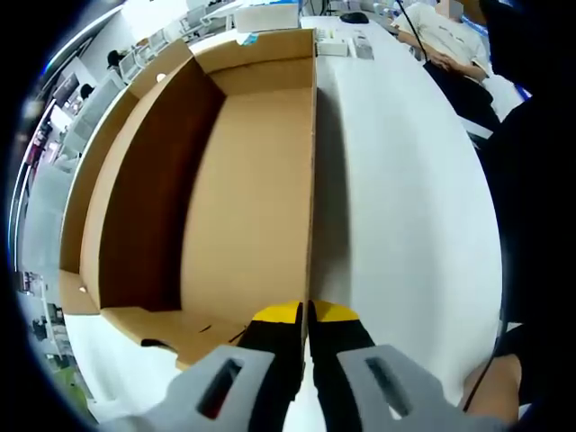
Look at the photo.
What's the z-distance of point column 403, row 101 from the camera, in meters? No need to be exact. Around 0.20 m
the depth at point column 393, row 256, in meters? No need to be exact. Around 0.15 m
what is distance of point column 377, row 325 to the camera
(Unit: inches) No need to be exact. Around 5 in
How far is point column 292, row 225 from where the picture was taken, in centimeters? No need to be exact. Around 17 cm
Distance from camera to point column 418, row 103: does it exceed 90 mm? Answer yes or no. Yes
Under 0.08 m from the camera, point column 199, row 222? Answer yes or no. No
